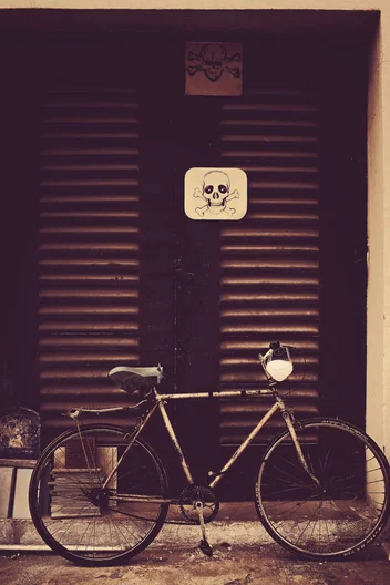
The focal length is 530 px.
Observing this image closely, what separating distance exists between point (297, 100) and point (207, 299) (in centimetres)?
169

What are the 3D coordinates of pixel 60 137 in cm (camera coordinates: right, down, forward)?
(-103, -119, 408)

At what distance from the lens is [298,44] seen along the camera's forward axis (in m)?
4.15

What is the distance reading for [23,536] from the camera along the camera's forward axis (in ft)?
12.1

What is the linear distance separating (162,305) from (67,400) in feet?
3.42

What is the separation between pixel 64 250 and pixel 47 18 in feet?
5.50

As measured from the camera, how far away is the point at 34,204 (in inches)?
161

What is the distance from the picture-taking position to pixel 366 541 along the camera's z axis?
11.5 feet

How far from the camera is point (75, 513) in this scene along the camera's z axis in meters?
3.77

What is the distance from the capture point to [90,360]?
4082 millimetres

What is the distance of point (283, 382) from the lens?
13.6 feet

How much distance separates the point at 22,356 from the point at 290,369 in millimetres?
2051

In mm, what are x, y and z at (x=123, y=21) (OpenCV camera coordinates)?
(-522, -1974, 3905)

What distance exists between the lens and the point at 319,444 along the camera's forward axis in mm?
4153

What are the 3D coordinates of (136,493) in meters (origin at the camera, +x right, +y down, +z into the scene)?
(-0.42, 1.46, 3.82)

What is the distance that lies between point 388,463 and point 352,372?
819mm

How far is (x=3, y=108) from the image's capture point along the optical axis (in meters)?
4.06

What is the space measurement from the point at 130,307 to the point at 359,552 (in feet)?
7.83
